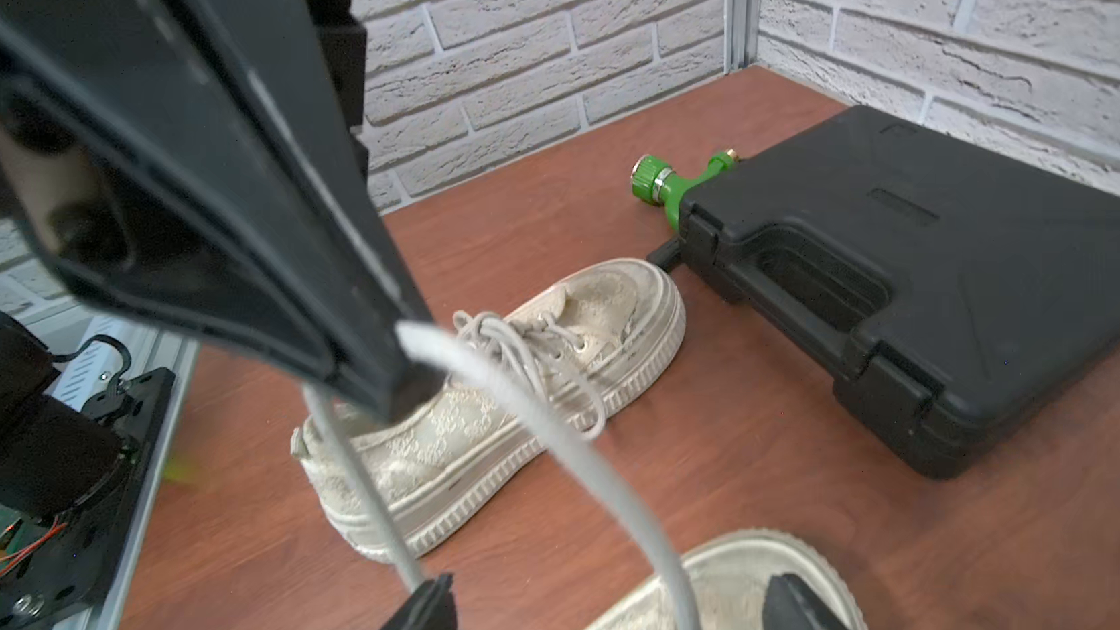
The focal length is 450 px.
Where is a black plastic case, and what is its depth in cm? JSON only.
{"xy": [953, 275], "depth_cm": 23.7}
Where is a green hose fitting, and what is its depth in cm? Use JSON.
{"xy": [658, 185], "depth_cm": 42.0}
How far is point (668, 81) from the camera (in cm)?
66.4
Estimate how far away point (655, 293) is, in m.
0.294
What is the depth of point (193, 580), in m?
0.280
